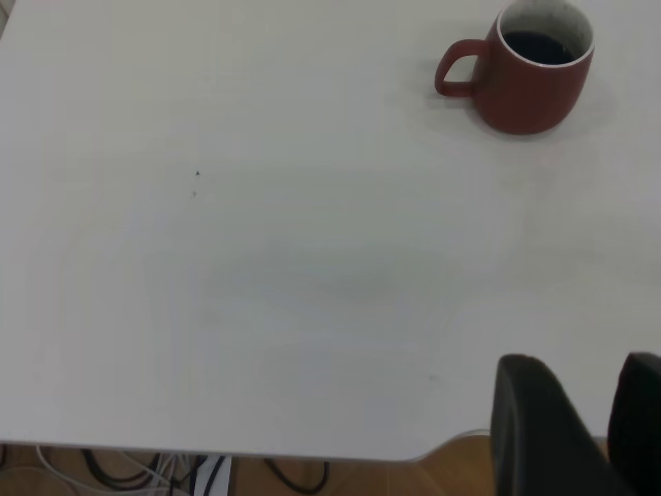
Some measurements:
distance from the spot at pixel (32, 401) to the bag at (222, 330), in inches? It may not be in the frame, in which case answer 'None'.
None
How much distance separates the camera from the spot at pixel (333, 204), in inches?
21.7 inches.
